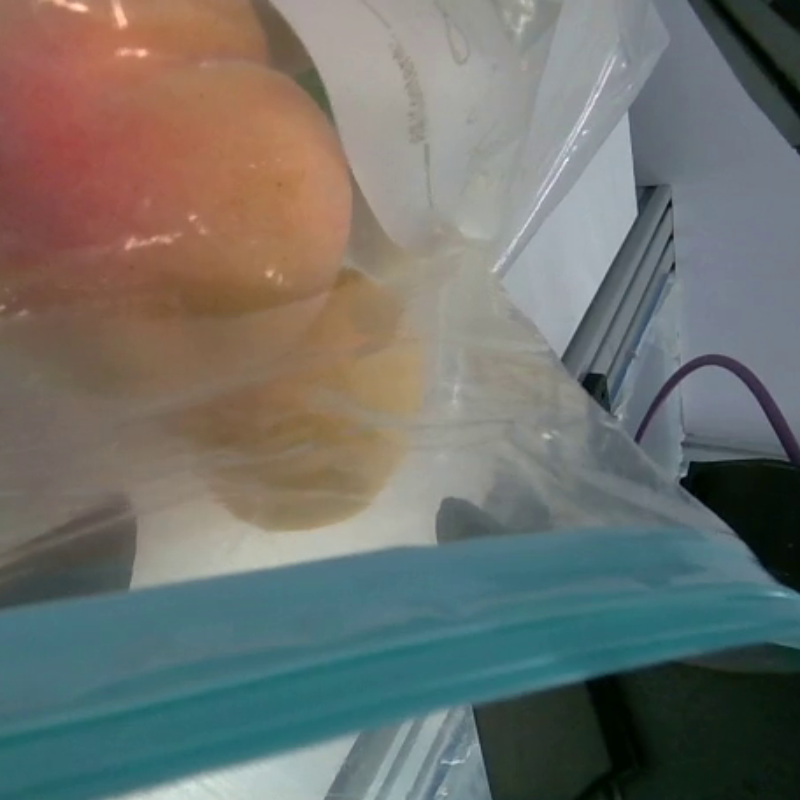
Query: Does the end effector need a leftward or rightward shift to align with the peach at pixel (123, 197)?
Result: left
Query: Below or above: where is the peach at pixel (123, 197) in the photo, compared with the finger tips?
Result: above
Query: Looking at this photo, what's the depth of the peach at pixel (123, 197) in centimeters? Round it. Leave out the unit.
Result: 11
